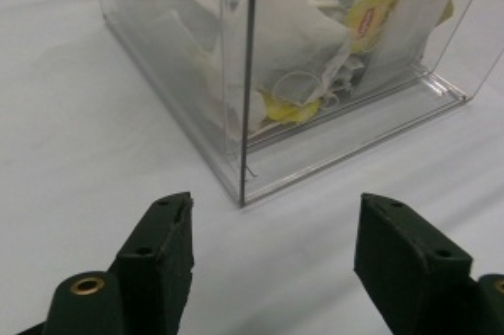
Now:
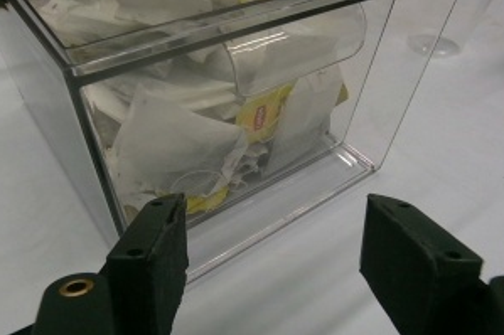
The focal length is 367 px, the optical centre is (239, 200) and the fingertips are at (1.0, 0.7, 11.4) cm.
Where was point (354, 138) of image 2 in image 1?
[445, 70]
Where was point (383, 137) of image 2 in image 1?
[474, 72]
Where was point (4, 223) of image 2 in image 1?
[94, 127]
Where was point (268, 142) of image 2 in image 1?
[367, 54]
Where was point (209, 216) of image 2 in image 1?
[298, 131]
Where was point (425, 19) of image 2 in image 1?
out of view
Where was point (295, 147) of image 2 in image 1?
[387, 69]
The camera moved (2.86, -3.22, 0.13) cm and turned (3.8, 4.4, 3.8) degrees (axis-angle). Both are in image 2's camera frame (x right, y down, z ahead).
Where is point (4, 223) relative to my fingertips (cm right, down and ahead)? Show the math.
Match in image 1: (94, 127)
Lens distortion: small
With the camera's turn undone = (94, 127) rotated by (-3.8, -4.4, -3.8) degrees = (58, 161)
Shift in y = 161 - 223 = -62 px
Pixels from centre = 161 - 200 = -39 px
Depth = (focal length * move down - pixels from centre * move ahead) / shift = (367 * (-3.22) - (-39) * 0.13) / (-62) = (-1181.74 - (-5.07)) / (-62) = -1176.67 / (-62) = 19.0 cm
Right of the camera = (x - centre x) * depth / focal length = (4 - 239) * 19.0 / 367 = -12.2 cm
Down from the camera = (y - centre y) * depth / focal length = (223 - 200) * 19.0 / 367 = 1.2 cm
Offset = (right, down, depth) - fingertips = (-12.2, 1.2, 19.0) - (1.0, 0.7, 11.4) = (-13.2, 0.5, 7.6) cm
Would the fingertips close on that exact spot? no
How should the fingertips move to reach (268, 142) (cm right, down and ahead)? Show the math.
Match in image 1: (367, 54)
Lens distortion: small
With the camera's turn undone = (367, 54) rotated by (-3.8, -4.4, -3.8) degrees = (325, 78)
Shift in y = 78 - 142 = -64 px
Pixels from centre = 78 - 200 = -122 px
Depth = (focal length * move down - pixels from centre * move ahead) / shift = (367 * (-3.22) - (-122) * 0.13) / (-64) = (-1181.74 - (-15.86)) / (-64) = -1165.88 / (-64) = 18.2 cm
Right of the camera = (x - centre x) * depth / focal length = (268 - 239) * 18.2 / 367 = 1.4 cm
Down from the camera = (y - centre y) * depth / focal length = (142 - 200) * 18.2 / 367 = -2.9 cm
Offset = (right, down, depth) - fingertips = (1.4, -2.9, 18.2) - (1.0, 0.7, 11.4) = (0.4, -3.6, 6.8) cm
Would the fingertips close on that exact spot? no
